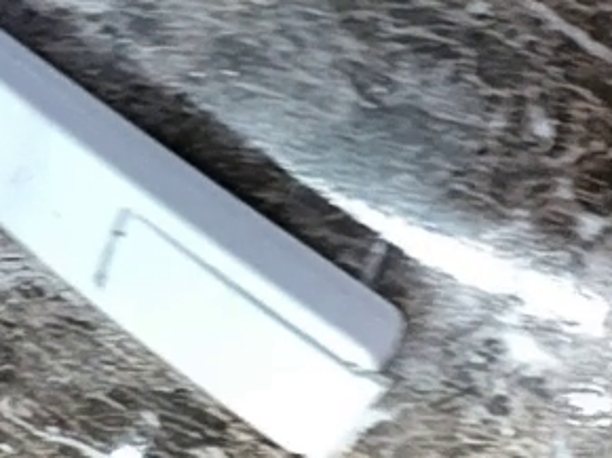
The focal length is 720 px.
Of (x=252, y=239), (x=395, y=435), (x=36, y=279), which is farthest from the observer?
(x=36, y=279)

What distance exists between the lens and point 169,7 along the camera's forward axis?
148 mm

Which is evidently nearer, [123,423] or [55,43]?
[55,43]

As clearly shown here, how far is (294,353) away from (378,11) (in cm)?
6.7

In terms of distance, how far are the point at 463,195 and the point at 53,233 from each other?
89 millimetres

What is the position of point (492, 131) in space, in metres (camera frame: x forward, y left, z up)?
(0.132, -0.035, 0.018)

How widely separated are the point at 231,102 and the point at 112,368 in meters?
0.089

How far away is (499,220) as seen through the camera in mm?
137

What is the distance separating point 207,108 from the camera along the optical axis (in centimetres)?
15.4

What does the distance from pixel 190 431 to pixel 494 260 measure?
9.9 cm

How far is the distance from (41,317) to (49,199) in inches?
2.44

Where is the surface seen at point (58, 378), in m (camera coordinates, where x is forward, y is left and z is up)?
(0.208, 0.074, -0.047)

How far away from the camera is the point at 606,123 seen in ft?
0.402

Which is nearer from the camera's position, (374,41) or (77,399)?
(374,41)

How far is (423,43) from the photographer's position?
0.130 metres

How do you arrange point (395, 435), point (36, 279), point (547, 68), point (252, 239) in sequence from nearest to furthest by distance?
1. point (547, 68)
2. point (252, 239)
3. point (395, 435)
4. point (36, 279)

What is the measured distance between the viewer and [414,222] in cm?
14.4

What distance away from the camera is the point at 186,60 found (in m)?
0.152

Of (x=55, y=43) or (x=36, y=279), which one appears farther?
(x=36, y=279)

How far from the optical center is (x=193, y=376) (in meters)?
0.154

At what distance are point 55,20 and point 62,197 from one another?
0.045 m

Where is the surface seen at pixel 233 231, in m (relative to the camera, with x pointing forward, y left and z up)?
(0.145, 0.015, 0.000)

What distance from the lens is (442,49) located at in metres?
0.130
